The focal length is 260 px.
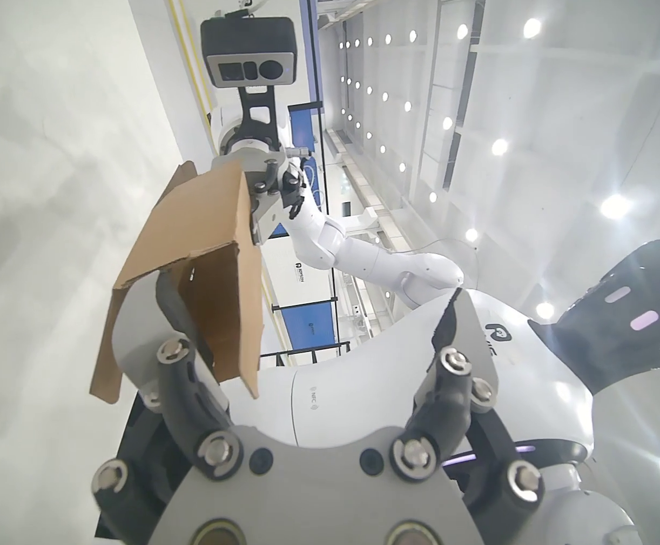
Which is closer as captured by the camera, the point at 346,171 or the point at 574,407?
the point at 574,407

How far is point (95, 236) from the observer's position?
300 millimetres

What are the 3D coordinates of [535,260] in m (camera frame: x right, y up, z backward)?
(3.086, 0.184, -3.874)

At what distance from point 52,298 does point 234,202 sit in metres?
0.244

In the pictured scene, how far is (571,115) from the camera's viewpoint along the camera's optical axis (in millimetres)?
3069

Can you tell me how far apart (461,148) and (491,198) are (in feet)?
3.563

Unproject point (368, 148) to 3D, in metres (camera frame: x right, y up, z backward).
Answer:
(1.049, 3.416, -7.196)

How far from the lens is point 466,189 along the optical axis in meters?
4.744

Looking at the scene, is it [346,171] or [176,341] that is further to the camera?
[346,171]

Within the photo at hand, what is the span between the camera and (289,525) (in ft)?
0.154

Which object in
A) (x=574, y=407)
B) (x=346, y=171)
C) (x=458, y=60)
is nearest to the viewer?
(x=574, y=407)

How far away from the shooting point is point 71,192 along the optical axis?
0.268 metres

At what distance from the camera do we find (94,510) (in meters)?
0.224

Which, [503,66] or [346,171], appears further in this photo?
[346,171]

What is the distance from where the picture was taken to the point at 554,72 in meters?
3.105

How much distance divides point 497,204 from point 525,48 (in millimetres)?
2120

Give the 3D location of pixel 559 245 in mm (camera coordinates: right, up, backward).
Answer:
(3177, 372, -3537)

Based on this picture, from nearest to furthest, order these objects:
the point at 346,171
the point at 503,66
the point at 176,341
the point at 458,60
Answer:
1. the point at 176,341
2. the point at 503,66
3. the point at 458,60
4. the point at 346,171

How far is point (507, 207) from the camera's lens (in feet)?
13.506

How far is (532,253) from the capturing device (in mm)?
3888

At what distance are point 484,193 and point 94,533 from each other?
535.0 cm

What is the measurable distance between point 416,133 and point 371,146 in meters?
1.834

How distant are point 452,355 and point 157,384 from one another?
0.291ft
